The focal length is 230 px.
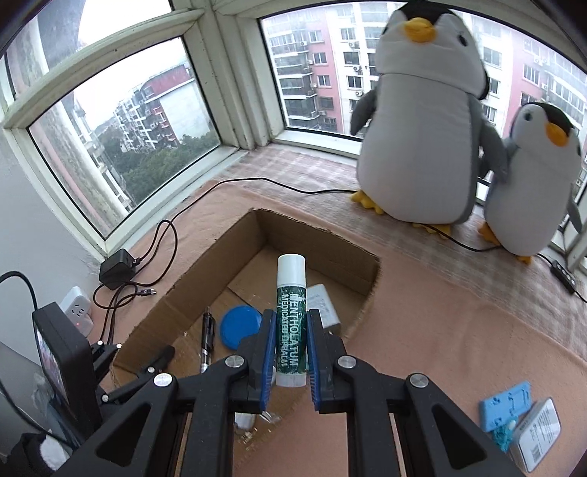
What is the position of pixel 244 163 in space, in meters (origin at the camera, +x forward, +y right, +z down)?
(0.498, -0.109, -0.167)

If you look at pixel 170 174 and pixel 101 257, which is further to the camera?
pixel 170 174

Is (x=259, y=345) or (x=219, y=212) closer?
(x=259, y=345)

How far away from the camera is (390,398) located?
2.25 inches

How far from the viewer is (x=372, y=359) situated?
19.6cm

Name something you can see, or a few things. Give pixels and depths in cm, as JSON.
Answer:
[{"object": "lip balm tube", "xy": [290, 318], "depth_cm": 11.0}]

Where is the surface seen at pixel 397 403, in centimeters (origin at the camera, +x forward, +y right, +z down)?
(5.7, 3.5, 5.3)

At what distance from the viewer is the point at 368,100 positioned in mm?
261

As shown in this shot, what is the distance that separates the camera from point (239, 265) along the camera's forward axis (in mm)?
286

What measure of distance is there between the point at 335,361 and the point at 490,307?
250mm

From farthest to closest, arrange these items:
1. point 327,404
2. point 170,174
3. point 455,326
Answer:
point 170,174
point 455,326
point 327,404

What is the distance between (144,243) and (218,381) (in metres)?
0.413

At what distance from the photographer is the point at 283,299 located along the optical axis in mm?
117

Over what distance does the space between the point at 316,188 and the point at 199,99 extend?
0.346 metres

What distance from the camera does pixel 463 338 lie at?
184mm

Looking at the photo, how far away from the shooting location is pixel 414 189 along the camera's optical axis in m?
0.253

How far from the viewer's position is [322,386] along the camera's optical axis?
0.212ft

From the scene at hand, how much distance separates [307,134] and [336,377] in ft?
1.671
